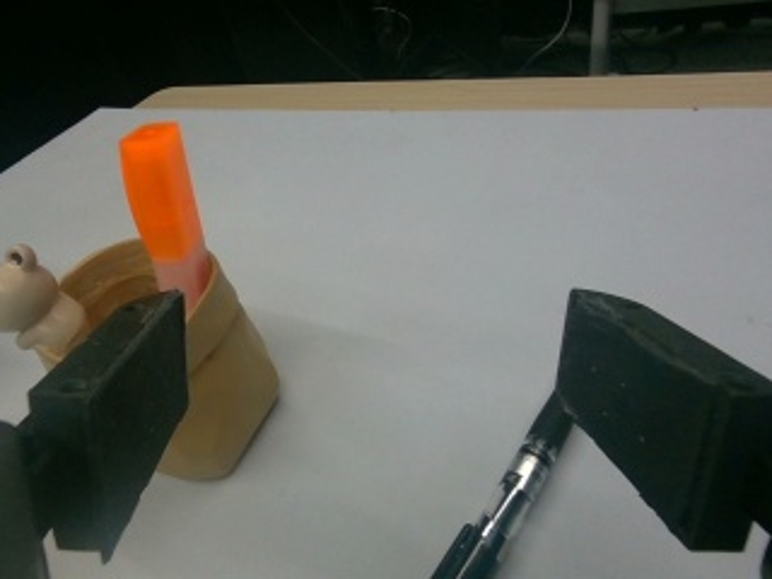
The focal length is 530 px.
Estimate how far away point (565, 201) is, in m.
0.278
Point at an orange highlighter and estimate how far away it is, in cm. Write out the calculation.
Position in the image: (165, 201)
Edges: (135, 226), (196, 212)
Apparent size = sqrt((196 - 135)^2 + (226 - 212)^2) = 63 px
Actual size: about 2.0 cm
Distance = focal length * actual size / apparent size = 530 * 2.0 / 63 = 16.8 cm
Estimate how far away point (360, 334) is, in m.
0.249
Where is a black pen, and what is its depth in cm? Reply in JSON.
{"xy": [510, 495], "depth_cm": 16.8}
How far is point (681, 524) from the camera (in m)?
0.070
